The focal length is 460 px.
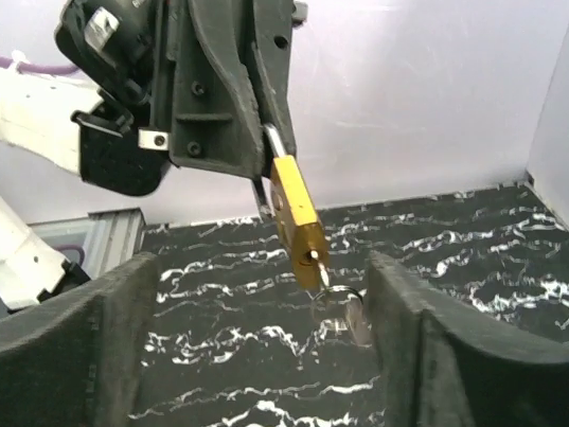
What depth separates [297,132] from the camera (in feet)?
2.56

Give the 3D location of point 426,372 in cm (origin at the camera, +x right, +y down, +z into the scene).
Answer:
(2.8, 3.1, 9.1)

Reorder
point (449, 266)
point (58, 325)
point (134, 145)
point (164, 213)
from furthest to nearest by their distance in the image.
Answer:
1. point (164, 213)
2. point (449, 266)
3. point (134, 145)
4. point (58, 325)

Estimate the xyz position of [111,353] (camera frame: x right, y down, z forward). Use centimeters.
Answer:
(-4.2, 3.4, 11.1)

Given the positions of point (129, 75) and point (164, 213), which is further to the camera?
point (164, 213)

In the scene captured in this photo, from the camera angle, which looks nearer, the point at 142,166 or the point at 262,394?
the point at 142,166

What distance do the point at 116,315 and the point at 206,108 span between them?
13.5 centimetres

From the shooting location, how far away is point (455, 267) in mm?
693

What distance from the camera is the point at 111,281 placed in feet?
0.38

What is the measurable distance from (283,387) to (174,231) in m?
0.36

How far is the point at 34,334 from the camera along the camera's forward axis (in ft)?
0.27

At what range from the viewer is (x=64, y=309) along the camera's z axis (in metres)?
0.09

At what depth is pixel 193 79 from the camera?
22.3 centimetres

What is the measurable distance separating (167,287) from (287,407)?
26.5cm

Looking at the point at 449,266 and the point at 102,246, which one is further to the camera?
the point at 102,246

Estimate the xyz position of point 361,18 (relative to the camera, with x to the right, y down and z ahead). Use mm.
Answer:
(114, -288, 674)

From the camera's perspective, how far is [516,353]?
6.4cm

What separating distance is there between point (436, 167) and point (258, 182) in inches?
29.16

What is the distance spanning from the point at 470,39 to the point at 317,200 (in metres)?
0.37

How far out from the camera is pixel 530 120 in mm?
823

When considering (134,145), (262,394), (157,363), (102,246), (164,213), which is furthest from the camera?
(164,213)

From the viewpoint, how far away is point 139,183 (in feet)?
1.13

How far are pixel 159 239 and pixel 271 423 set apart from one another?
38.1 centimetres
